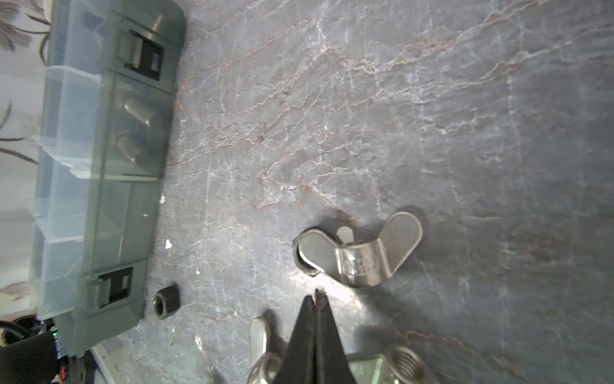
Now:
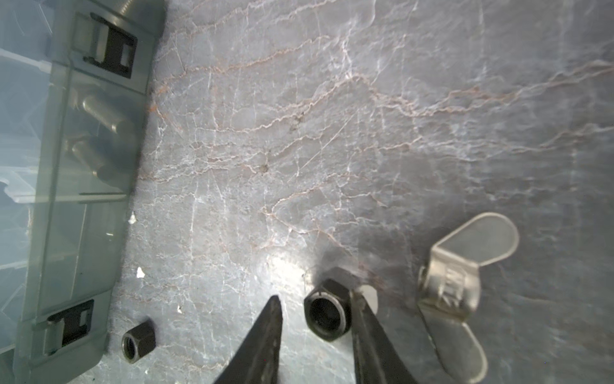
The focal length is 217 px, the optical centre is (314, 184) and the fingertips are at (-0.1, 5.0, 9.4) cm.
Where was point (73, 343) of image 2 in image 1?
[117, 302]
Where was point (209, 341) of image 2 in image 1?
[221, 295]
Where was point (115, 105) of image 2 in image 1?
[148, 103]
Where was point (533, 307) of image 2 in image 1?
[485, 225]
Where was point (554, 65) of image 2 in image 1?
[488, 7]
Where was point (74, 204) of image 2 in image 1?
[118, 182]
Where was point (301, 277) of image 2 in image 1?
[291, 228]
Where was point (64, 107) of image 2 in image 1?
[111, 106]
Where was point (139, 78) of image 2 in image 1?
[166, 81]
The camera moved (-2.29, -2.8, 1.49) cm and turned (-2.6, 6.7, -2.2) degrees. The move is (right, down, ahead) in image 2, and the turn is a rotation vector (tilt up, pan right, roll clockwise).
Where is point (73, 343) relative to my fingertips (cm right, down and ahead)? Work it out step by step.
Match in image 1: (117, 302)
Lens distortion: small
Corrected for the turn = (117, 302) rotated by (2.6, -6.7, 2.2) degrees = (66, 295)
Parallax in y = 295 − 343 = -48 px
Pixels from centre = 295 − 184 = 111 px
Depth = (focal length × move down − pixels from centre × move ahead) ÷ parallax = (217 × (-2.8) − 111 × 1.49) ÷ (-48) = (-607.6 − 165.39) ÷ (-48) = -772.99 ÷ (-48) = 16.1 cm
Right of the camera ≈ -17.9 cm
Down from the camera ≈ 11.0 cm
From the fingertips = (right, down, depth) − fingertips = (-17.9, 11.0, 16.1) − (-0.1, 5.0, 9.4) = (-17.8, 6.0, 6.7) cm
If I closed now, would that point be between the fingertips? no
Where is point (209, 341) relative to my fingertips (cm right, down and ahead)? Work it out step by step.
Match in image 1: (221, 295)
Lens distortion: small
Corrected for the turn = (221, 295) rotated by (2.6, -6.7, 2.2) degrees = (187, 285)
Parallax in y = 285 − 341 = -56 px
Pixels from centre = 285 − 184 = 101 px
Depth = (focal length × move down − pixels from centre × move ahead) ÷ parallax = (217 × (-2.8) − 101 × 1.49) ÷ (-56) = (-607.6 − 150.49) ÷ (-56) = -758.09 ÷ (-56) = 13.5 cm
Right of the camera ≈ -6.6 cm
Down from the camera ≈ 9.2 cm
From the fingertips = (right, down, depth) − fingertips = (-6.6, 9.2, 13.5) − (-0.1, 5.0, 9.4) = (-6.5, 4.2, 4.1) cm
If I closed now, would that point be between the fingertips? no
